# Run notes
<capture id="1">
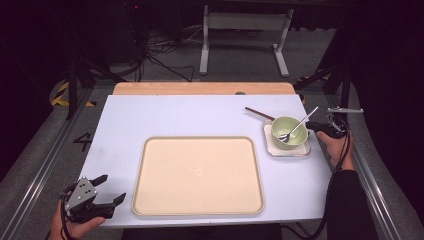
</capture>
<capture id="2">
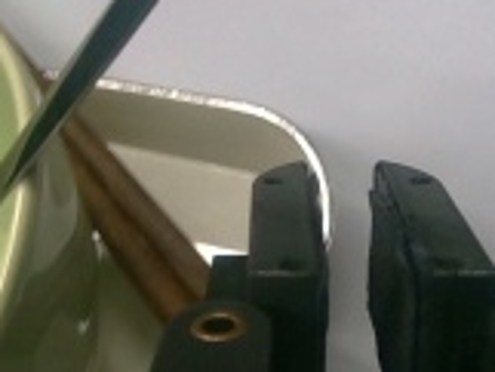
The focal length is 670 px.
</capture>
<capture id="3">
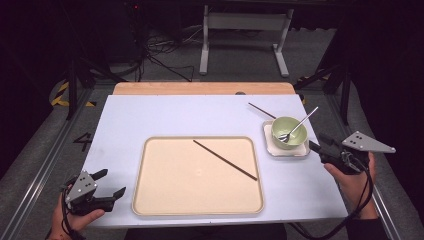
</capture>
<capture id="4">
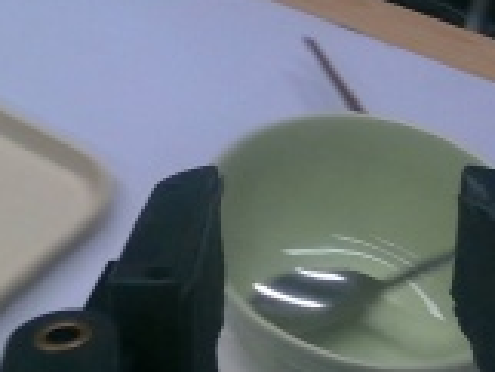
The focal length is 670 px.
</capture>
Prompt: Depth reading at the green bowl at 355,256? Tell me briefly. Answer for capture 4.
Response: Somewhere near 283mm.

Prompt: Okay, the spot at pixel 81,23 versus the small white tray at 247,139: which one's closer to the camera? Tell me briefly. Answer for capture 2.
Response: The nearer one is the small white tray at 247,139.

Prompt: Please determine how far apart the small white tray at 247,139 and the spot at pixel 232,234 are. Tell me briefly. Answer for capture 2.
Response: approx 23mm

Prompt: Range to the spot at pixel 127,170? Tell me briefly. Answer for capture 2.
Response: Approximately 175mm.

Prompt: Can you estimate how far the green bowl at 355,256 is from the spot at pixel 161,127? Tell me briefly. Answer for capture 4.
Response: My estimate is 139mm.

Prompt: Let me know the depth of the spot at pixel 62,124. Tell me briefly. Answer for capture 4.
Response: 361mm, roughly.

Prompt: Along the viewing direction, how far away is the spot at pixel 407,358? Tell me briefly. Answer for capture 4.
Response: Depth: 256mm.

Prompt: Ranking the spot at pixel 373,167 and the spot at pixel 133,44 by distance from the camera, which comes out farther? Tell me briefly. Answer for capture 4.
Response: The spot at pixel 133,44 is more distant.

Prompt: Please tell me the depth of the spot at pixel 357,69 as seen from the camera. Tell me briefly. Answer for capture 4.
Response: Roughly 424mm from the viewpoint.

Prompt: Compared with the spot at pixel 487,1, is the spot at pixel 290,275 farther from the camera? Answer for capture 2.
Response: no

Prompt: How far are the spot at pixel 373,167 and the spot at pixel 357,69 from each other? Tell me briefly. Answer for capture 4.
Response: Estimated: 161mm.

